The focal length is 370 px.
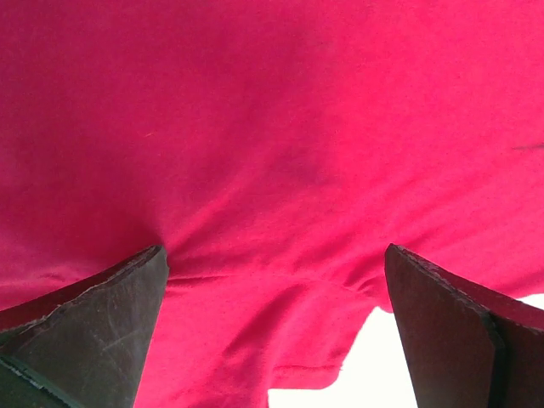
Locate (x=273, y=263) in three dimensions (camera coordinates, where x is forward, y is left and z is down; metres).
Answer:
(0.170, 0.000, 0.028)

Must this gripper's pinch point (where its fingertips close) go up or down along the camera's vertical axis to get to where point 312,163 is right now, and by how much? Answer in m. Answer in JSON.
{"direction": "up", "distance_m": 0.039}

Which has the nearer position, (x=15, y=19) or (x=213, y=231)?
(x=15, y=19)

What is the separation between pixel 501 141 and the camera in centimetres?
18.9

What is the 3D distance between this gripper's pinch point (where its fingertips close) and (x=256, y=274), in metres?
0.026

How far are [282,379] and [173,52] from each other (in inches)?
8.04

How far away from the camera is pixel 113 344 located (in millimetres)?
100

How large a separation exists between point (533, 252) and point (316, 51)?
0.769ft

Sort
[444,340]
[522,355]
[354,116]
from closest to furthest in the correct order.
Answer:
[522,355] → [444,340] → [354,116]

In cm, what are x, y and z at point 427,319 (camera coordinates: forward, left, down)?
(10.5, -4.5, 3.4)

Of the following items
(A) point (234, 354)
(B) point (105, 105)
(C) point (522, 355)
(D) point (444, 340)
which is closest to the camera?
(C) point (522, 355)

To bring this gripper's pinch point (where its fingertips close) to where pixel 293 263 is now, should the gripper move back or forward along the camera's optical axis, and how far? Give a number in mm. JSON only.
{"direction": "forward", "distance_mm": 26}

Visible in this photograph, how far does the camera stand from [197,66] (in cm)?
12.1

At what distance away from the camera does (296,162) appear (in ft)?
0.489

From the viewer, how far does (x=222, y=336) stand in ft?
0.645

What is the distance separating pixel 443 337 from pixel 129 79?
0.118 m

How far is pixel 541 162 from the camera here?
0.690 feet

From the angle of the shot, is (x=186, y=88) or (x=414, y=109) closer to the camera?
(x=186, y=88)

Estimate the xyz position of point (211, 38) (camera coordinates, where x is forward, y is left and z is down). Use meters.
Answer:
(0.118, 0.020, -0.052)

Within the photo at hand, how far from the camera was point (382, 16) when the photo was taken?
0.435ft

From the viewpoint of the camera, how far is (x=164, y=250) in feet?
0.476

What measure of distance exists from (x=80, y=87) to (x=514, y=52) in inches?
6.96

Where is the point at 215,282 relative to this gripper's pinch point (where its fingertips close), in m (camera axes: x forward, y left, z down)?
(0.021, 0.026, 0.013)

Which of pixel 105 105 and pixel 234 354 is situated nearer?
pixel 105 105

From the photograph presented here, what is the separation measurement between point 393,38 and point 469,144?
76 mm

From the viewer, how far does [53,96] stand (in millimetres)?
111

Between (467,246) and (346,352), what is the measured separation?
0.105 m
